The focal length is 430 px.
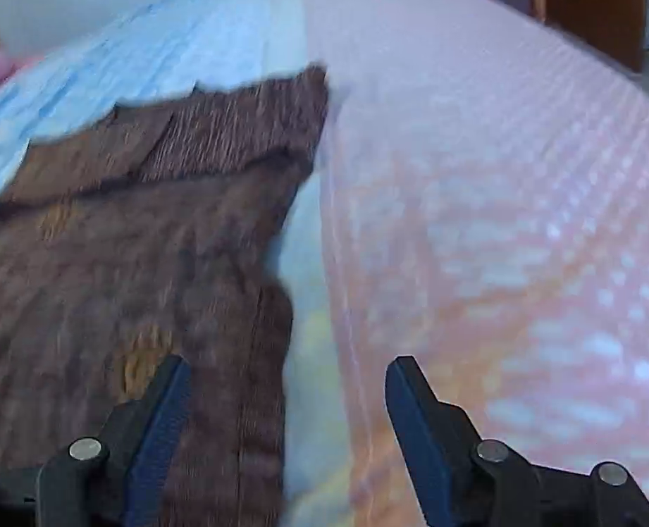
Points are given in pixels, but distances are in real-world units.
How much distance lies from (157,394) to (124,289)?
20.7 centimetres

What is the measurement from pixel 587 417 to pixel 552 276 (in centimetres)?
8.5

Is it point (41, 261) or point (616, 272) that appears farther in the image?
point (41, 261)

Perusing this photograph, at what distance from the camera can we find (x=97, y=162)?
16.27 inches

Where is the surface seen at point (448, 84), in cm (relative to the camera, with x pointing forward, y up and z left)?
(40.2, 18.0, -12.9)

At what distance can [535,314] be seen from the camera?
8.00 inches

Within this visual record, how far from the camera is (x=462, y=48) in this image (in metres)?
0.473

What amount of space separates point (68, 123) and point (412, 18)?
0.563m

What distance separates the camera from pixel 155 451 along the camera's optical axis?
3.08 inches

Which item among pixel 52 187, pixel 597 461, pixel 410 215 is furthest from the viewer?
pixel 52 187

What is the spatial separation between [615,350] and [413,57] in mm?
409

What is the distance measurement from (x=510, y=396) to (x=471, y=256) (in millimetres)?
93

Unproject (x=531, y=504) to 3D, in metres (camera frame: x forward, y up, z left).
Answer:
(0.059, -0.041, -0.036)

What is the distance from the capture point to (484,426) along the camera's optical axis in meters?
0.170

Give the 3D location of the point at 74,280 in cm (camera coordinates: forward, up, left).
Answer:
(28.4, -1.4, 18.5)

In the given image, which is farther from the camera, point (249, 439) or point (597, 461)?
point (249, 439)

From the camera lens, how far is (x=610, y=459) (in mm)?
142

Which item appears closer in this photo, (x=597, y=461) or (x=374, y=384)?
(x=597, y=461)

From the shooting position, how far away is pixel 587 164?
0.278 m

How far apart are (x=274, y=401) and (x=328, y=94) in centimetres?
31.2

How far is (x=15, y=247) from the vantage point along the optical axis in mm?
331

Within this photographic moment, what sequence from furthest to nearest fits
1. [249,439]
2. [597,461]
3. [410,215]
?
1. [410,215]
2. [249,439]
3. [597,461]

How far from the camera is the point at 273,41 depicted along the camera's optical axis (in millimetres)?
601
